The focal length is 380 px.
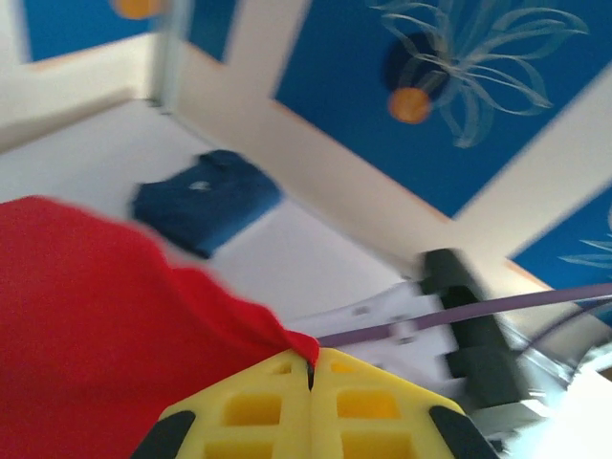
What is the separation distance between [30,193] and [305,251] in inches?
17.09

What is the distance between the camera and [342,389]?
71 millimetres

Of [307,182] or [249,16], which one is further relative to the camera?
[307,182]

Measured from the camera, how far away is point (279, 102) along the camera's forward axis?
71.5cm

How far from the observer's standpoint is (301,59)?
65.2cm

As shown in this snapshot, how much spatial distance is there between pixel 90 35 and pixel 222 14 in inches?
8.69

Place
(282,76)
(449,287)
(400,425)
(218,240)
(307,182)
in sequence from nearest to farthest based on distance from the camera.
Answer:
(400,425)
(449,287)
(218,240)
(282,76)
(307,182)

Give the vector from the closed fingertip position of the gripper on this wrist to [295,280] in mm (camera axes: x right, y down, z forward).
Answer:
(-21, 52, 537)

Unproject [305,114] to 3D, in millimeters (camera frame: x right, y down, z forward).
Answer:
(-2, -215, 706)

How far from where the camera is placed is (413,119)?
627mm

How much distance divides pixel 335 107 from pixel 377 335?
0.541 m

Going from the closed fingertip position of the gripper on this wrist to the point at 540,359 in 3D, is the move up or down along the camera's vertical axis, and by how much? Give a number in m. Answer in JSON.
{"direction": "down", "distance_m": 0.224}

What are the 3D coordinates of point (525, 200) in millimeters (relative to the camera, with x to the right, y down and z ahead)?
(364, -48, 621)

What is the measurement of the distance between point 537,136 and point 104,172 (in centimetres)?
68.6

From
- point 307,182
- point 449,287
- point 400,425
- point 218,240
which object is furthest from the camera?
point 307,182

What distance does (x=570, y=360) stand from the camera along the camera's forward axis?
2.448 ft

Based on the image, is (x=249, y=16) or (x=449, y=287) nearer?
(x=449, y=287)

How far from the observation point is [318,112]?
69.2 cm

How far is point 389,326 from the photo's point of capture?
21.3cm

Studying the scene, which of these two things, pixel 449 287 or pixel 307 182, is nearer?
pixel 449 287

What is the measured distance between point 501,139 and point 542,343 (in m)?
0.450

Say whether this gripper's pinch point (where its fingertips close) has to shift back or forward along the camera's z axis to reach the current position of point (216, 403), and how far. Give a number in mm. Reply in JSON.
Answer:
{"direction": "back", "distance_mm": 27}

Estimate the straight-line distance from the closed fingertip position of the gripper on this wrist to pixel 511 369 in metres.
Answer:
0.141

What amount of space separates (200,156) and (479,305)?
23.32 inches

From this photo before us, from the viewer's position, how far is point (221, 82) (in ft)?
2.449

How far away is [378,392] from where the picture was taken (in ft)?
0.232

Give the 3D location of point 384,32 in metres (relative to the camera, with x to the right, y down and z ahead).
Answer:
(0.120, -0.302, 0.573)
